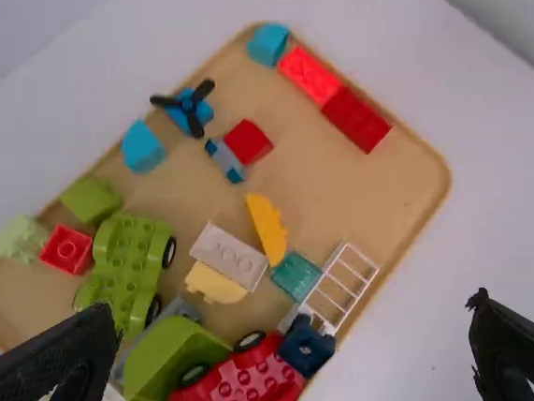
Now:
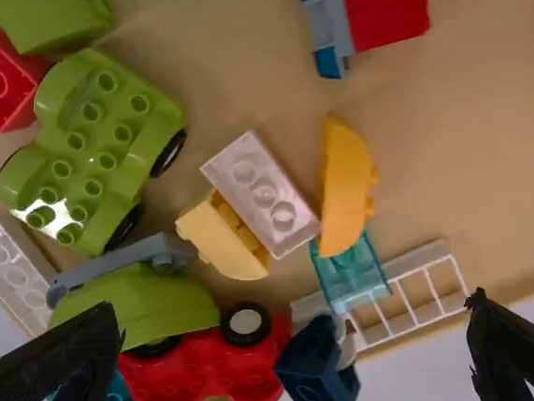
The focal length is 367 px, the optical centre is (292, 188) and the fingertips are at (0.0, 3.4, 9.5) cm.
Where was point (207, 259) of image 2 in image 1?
[211, 300]
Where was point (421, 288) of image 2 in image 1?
[346, 273]
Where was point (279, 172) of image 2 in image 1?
[233, 238]
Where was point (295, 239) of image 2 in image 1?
[257, 274]
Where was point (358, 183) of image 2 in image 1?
[271, 218]
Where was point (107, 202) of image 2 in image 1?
[140, 292]
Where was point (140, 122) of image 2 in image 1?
[149, 237]
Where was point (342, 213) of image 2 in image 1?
[270, 237]
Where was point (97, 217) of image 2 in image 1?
[136, 303]
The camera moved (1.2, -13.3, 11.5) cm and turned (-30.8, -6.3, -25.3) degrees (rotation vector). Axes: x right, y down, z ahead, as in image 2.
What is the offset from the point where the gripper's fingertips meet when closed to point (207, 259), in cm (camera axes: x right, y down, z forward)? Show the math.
In image 1: (211, 300)
Lens distortion: small
Corrected for the turn = (211, 300) rotated by (30.8, 6.3, 25.3) degrees = (256, 67)
Shift in y = 67 - 259 = -192 px
Pixels from centre = 67 - 188 = -121 px
Depth = (focal length × move down - pixels from centre × move ahead) / shift = (367 × (-13.3) - (-121) × 11.5) / (-192) = (-4881.1 - (-1391.5)) / (-192) = -3489.6 / (-192) = 18.2 cm
Right of the camera = (x - centre x) × depth / focal length = (207 - 292) × 18.2 / 367 = -4.2 cm
Down from the camera = (y - centre y) × depth / focal length = (259 - 188) × 18.2 / 367 = 3.5 cm
From the fingertips = (right, down, depth) - fingertips = (-4.2, 3.5, 18.2) - (0.0, 3.4, 9.5) = (-4.2, 0.1, 8.7) cm
Between the fingers? no
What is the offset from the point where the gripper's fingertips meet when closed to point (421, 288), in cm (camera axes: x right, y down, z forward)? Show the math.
In image 1: (346, 273)
Lens distortion: small
Corrected for the turn = (346, 273) rotated by (30.8, 6.3, 25.3) degrees = (390, 102)
Shift in y = 102 - 288 = -186 px
Pixels from centre = 102 - 188 = -86 px
Depth = (focal length × move down - pixels from centre × move ahead) / shift = (367 × (-13.3) - (-86) × 11.5) / (-186) = (-4881.1 - (-989)) / (-186) = -3892.1 / (-186) = 20.9 cm
Right of the camera = (x - centre x) × depth / focal length = (421 - 292) × 20.9 / 367 = 7.3 cm
Down from the camera = (y - centre y) × depth / focal length = (288 - 188) × 20.9 / 367 = 5.7 cm
From the fingertips = (right, down, depth) - fingertips = (7.3, 5.7, 20.9) - (0.0, 3.4, 9.5) = (7.3, 2.3, 11.4) cm
Between the fingers? no
